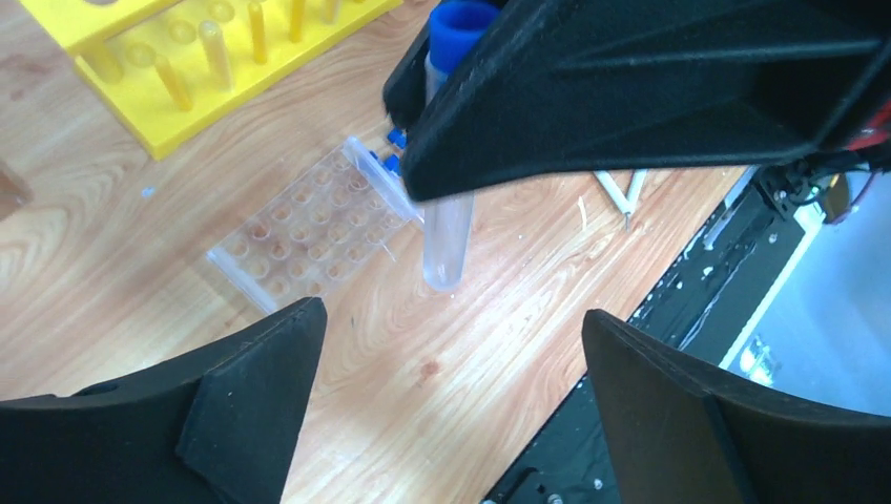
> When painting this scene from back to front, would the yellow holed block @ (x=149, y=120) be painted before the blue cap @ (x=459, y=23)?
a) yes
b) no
a
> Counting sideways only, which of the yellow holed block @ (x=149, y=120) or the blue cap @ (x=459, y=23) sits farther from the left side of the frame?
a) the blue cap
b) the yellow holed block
a
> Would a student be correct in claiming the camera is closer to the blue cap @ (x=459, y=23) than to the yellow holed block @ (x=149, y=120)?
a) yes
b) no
a
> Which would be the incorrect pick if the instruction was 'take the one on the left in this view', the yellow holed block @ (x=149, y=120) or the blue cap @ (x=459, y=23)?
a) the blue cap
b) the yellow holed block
a
